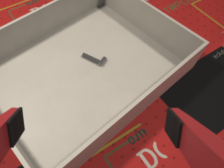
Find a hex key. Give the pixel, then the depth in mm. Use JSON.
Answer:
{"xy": [95, 59], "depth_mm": 357}

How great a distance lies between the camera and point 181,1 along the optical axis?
18.80 inches

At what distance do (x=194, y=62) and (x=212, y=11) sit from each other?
177 millimetres

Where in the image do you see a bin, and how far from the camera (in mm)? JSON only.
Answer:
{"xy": [72, 82], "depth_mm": 337}

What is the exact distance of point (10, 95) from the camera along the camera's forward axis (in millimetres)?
315

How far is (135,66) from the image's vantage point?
36.5cm

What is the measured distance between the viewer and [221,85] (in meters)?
0.362

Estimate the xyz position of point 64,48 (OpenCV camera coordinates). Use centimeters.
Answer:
(-8.6, -6.3, 37.5)

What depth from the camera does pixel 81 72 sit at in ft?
1.147

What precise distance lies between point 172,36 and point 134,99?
0.423ft

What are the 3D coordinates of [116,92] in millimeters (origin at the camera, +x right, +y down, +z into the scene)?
(7, 13, 334)

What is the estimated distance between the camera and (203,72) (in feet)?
1.227

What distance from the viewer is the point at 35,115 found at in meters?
0.300

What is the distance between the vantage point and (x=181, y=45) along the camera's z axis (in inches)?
14.37
